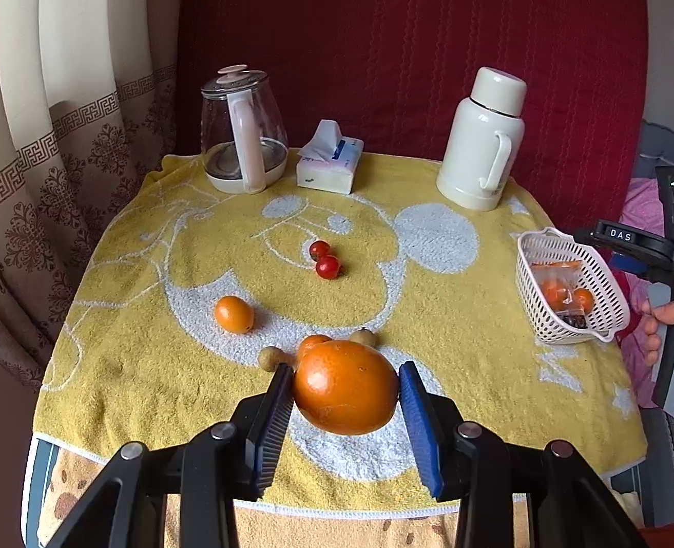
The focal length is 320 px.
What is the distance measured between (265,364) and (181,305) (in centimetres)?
14.1

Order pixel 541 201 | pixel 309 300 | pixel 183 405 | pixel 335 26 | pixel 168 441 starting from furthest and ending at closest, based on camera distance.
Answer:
pixel 541 201, pixel 335 26, pixel 309 300, pixel 183 405, pixel 168 441

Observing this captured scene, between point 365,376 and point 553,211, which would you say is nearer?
point 365,376

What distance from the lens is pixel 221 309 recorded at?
31.1 centimetres

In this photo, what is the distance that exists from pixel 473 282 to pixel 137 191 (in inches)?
33.22

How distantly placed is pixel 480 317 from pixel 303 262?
234 millimetres

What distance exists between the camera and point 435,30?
2.370 ft

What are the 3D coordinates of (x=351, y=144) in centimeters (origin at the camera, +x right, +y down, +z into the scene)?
(2.5, -23.3, 53.5)

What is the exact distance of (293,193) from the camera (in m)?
0.506

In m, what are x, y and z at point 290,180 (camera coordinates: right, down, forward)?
(-0.082, -0.164, 0.532)

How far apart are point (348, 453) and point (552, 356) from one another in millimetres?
277

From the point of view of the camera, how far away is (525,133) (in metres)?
0.843

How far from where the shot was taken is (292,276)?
38.7 cm

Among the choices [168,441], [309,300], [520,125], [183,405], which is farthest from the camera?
[520,125]

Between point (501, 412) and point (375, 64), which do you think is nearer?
point (501, 412)

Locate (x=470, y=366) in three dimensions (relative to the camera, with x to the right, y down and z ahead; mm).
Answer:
(145, 100, 311)

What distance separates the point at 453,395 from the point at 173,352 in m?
0.299

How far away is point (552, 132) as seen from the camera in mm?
818

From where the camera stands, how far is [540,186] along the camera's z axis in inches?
36.00

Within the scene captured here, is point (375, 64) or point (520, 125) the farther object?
point (375, 64)

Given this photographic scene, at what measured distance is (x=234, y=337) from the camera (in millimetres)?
324

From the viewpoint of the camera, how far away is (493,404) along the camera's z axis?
27.9 cm
